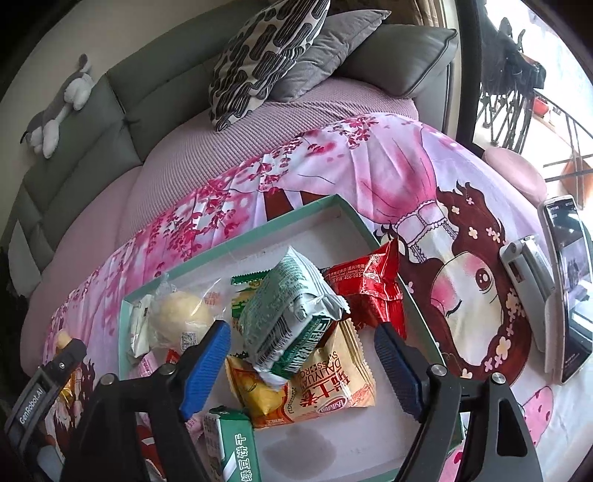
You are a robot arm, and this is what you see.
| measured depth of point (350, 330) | 0.133 metres |
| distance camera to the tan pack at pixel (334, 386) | 0.117 metres |
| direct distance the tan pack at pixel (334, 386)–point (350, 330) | 0.036 metres |
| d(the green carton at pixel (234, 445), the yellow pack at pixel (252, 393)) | 0.044 metres |
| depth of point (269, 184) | 0.292 metres |
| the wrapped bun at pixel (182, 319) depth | 0.170 metres |
